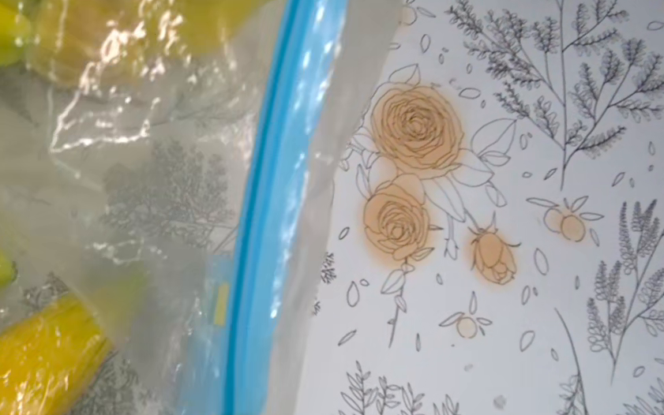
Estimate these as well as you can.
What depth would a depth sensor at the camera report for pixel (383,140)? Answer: 0.231 m
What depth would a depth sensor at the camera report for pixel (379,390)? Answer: 0.195 m
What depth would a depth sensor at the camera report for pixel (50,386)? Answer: 0.130 m
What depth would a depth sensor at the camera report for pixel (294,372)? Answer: 0.185 m
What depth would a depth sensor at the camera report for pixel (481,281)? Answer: 0.224 m
